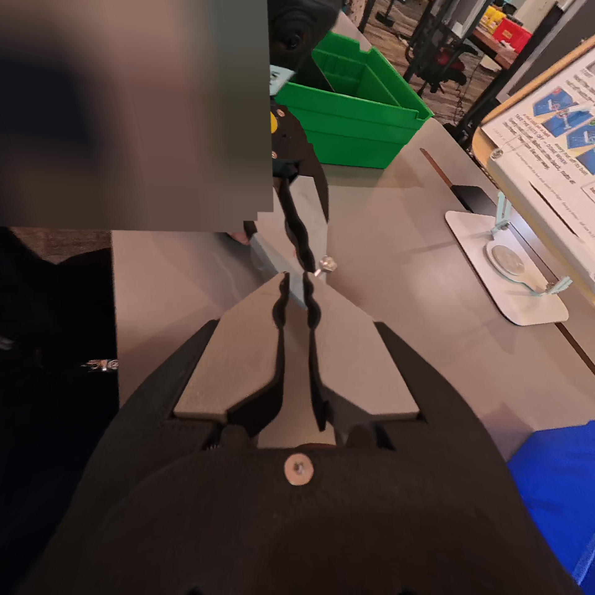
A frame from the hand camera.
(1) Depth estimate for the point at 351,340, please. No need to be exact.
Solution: 3 in
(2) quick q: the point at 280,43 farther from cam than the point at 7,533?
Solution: no
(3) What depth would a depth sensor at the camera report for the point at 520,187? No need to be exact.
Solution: 12 in
